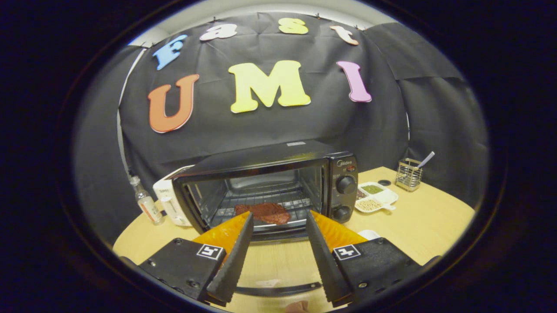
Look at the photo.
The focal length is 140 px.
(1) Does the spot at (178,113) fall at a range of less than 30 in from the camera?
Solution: Yes
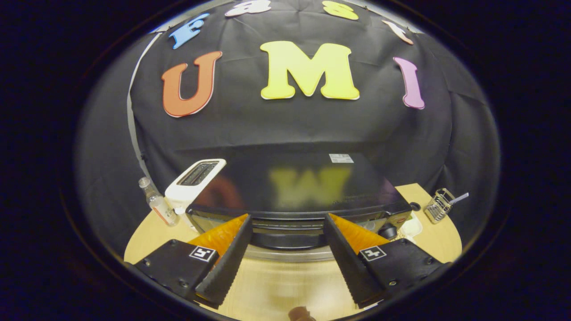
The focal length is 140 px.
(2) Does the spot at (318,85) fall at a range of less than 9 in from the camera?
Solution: No
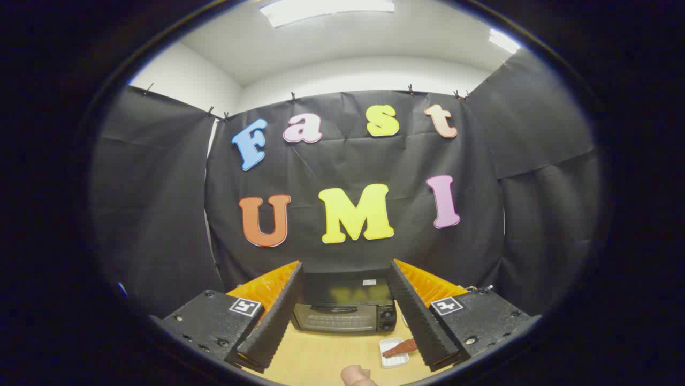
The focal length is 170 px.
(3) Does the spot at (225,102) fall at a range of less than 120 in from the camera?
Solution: Yes
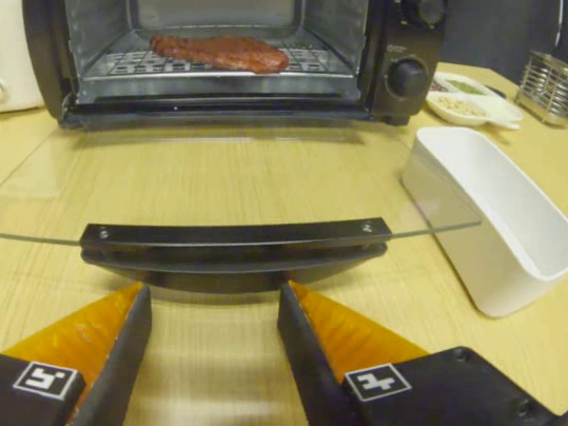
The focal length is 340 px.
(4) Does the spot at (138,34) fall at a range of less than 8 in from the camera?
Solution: No
